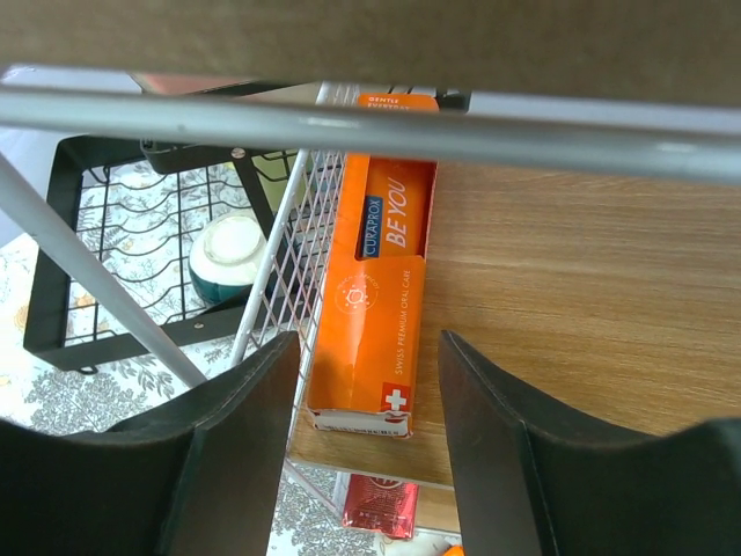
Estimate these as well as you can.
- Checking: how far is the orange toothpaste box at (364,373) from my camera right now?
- 14.7 centimetres
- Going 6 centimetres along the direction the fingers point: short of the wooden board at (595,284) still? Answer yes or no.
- no
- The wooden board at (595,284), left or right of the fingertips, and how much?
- right: 10.0 centimetres
